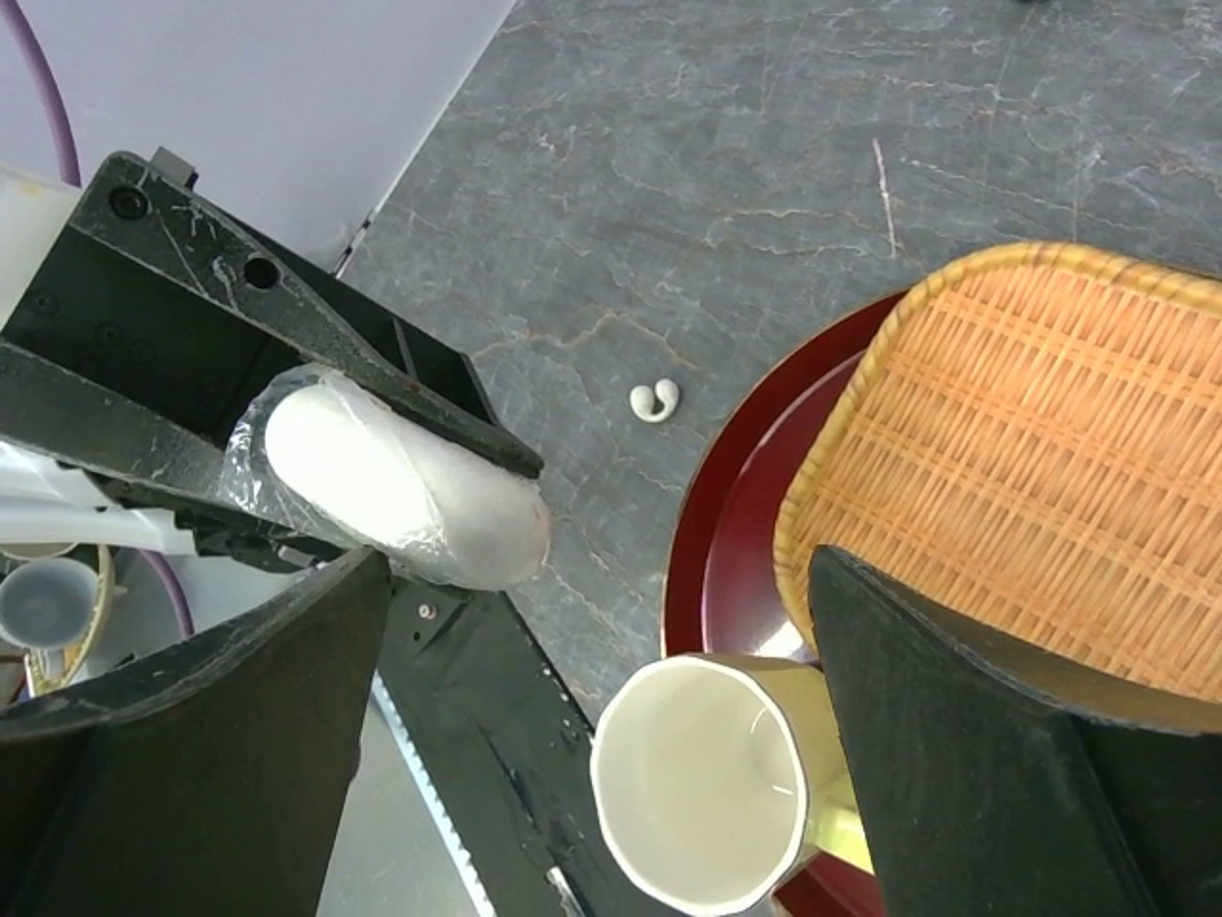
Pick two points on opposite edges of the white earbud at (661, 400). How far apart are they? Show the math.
Actual size ≈ 2.7 cm
Edge pixels: (633, 408), (679, 395)
Apparent size = √((679 − 633)² + (408 − 395)²) = 48 px
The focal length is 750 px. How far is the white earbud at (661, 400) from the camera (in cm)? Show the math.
Depth = focal length × actual size / apparent size = 750 × 2.7 / 48 = 42.2 cm
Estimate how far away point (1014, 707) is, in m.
0.075
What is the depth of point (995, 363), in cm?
31.1
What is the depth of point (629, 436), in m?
0.440
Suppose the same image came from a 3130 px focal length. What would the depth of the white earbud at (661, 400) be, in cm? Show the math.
Depth = focal length × actual size / apparent size = 3130 × 2.7 / 48 = 176.1 cm
